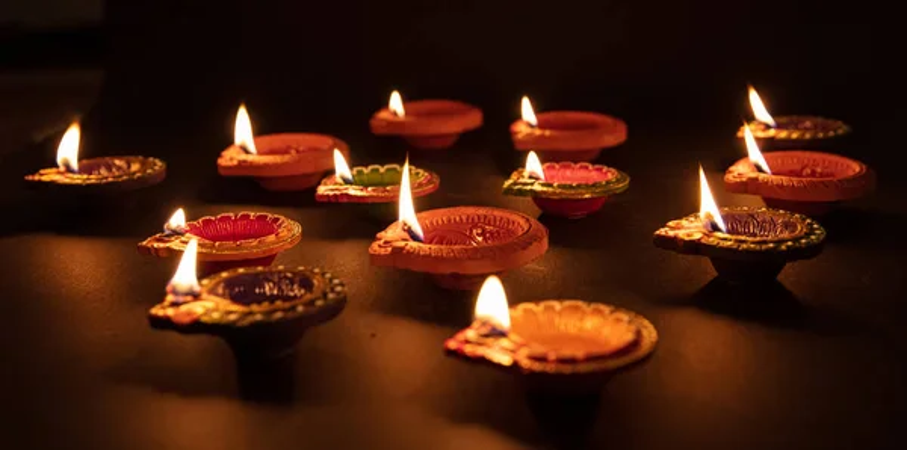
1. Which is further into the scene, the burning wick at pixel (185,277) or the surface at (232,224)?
the surface at (232,224)
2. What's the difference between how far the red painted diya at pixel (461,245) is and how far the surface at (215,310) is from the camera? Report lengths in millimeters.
98mm
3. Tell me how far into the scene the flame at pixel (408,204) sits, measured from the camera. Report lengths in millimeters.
639mm
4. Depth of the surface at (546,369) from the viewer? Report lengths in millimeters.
507mm
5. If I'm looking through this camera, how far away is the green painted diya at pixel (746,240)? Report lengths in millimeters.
602mm
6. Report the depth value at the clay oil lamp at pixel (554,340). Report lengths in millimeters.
546mm
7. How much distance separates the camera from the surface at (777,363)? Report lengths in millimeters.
554mm
